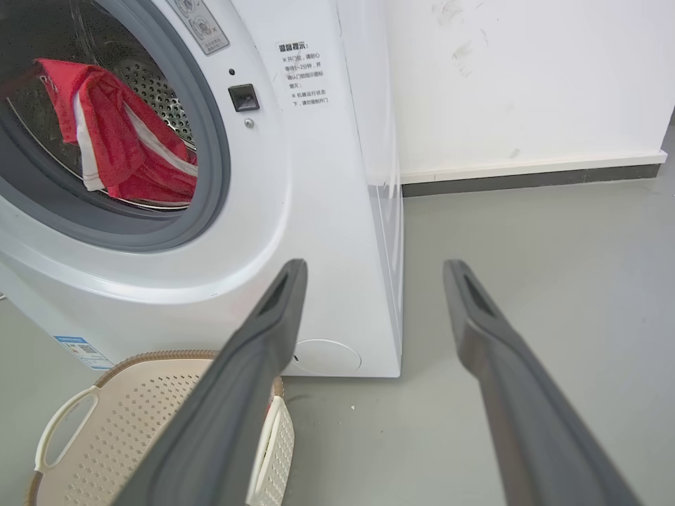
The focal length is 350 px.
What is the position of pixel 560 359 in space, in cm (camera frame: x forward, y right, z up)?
(54.5, 37.6, -18.1)

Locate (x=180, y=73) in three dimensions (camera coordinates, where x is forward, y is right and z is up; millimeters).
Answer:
(306, -137, 157)

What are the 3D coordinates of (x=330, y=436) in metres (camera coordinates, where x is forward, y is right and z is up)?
(0.548, -0.011, -0.292)

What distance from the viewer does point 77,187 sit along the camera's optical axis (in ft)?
1.690

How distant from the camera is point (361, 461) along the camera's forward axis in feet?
1.668

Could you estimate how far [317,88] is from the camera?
27.7 cm

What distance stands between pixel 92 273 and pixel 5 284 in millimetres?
154

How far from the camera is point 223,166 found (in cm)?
36.6

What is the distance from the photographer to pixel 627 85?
0.703m

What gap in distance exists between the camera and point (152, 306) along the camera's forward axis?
52.0 cm

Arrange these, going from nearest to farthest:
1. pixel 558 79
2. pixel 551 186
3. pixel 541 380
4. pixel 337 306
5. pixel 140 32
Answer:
pixel 541 380 < pixel 140 32 < pixel 337 306 < pixel 558 79 < pixel 551 186

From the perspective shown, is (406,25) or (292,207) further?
(406,25)

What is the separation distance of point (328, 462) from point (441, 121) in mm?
786

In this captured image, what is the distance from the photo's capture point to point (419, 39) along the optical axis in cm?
74.7

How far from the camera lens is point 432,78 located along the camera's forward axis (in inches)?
31.15

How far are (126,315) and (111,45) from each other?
1.768ft

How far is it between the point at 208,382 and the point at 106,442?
61.4 cm

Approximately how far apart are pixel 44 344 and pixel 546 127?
1.330 meters

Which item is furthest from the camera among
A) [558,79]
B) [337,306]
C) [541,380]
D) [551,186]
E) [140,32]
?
[551,186]

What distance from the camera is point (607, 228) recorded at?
2.407ft

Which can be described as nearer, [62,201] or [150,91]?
[62,201]

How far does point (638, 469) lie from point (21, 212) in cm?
88.1
